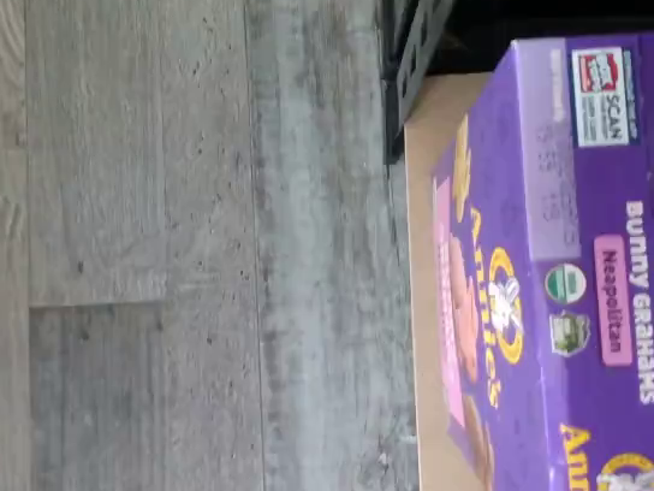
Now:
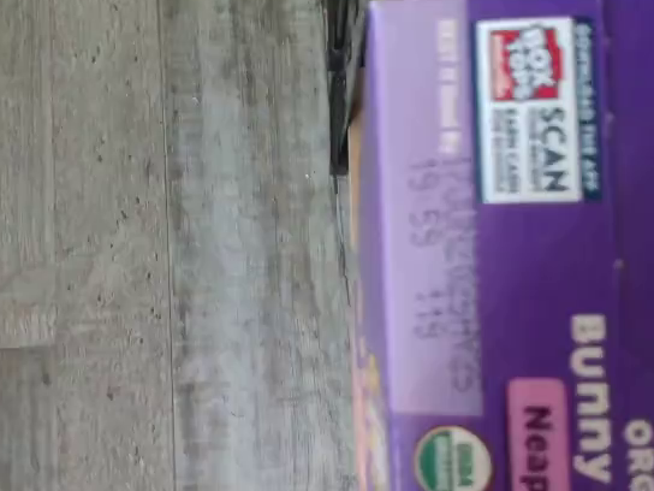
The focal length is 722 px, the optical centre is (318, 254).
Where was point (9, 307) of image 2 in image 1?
[128, 270]
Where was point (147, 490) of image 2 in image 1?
[239, 415]
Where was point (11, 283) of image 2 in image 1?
[130, 251]
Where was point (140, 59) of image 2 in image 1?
[231, 72]
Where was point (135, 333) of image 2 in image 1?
[228, 291]
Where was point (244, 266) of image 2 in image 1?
[315, 238]
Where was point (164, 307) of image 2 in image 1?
[251, 270]
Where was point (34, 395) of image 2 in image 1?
[149, 339]
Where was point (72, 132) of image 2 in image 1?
[177, 131]
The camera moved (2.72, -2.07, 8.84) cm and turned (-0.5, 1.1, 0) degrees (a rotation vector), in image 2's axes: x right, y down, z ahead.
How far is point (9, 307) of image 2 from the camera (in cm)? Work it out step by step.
In image 1: (128, 270)
Lens distortion: small
With the camera's turn undone = (128, 270) rotated by (0.5, -1.1, 0) degrees = (113, 264)
Shift in x = 113 - 9 = 104 px
Pixels from centre = 113 - 318 = -205 px
Depth = (focal length * move right - pixels from centre * move ahead) / shift = (722 * 2.72 - (-205) * 8.84) / 104 = (1963.84 - (-1812.2)) / 104 = 3776.04 / 104 = 36.3 cm
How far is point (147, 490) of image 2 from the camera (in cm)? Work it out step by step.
In image 1: (239, 415)
Lens distortion: small
With the camera's turn undone = (239, 415) rotated by (0.5, -1.1, 0) degrees = (225, 409)
Shift in y = 409 - 490 = -81 px
Pixels from centre = 409 - 254 = 155 px
Depth = (focal length * move down - pixels from centre * move ahead) / shift = (722 * (-2.07) - 155 * 8.84) / (-81) = (-1494.54 - 1370.2) / (-81) = -2864.74 / (-81) = 35.4 cm
